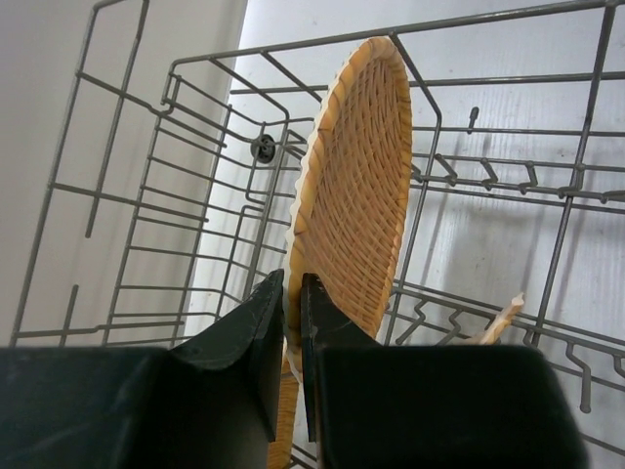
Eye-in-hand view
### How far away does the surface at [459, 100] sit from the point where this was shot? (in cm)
37.5

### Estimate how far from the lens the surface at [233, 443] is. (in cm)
6.2

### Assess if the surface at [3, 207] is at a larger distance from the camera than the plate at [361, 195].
yes

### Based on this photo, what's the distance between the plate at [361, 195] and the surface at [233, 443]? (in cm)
16.6

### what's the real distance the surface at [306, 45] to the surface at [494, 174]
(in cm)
19.4

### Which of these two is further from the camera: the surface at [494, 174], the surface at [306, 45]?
surface at [494, 174]

